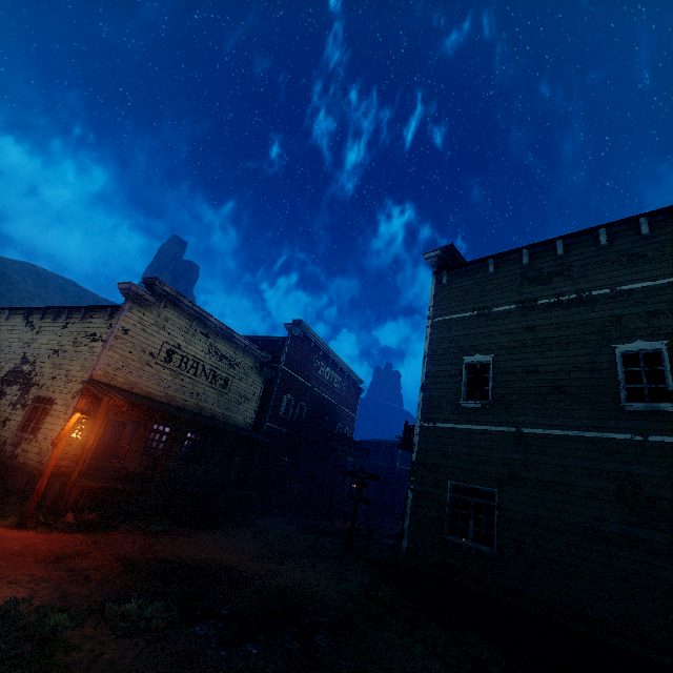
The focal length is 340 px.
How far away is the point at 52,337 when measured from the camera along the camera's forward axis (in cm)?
1452

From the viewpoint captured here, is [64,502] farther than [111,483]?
No

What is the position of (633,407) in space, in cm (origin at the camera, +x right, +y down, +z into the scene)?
(704, 168, 798)

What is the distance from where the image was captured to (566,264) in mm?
10469

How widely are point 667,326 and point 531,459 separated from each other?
4.60 meters

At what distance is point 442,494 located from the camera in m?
10.1

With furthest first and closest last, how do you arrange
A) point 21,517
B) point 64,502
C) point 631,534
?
point 64,502 → point 21,517 → point 631,534

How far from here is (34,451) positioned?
11.7m

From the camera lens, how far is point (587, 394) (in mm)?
8734

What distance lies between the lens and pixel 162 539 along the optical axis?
1030 cm

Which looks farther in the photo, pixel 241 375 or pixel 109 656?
pixel 241 375

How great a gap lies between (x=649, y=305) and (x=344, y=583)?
1131cm

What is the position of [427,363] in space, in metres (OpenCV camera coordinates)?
(3.35, 0.99, 12.38)

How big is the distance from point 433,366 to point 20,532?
12.5 metres

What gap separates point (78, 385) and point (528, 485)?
592 inches

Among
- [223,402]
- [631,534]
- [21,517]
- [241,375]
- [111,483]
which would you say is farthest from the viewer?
[241,375]

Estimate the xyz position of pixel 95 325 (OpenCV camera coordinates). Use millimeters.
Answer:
(-9760, -447, 13609)

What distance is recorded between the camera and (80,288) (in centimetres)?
6562

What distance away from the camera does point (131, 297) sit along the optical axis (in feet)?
44.5

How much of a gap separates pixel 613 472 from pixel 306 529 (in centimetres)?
1418

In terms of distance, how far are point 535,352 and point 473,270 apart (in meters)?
4.07

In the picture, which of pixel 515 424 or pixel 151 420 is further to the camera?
pixel 151 420

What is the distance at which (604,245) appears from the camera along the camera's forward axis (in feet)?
32.6
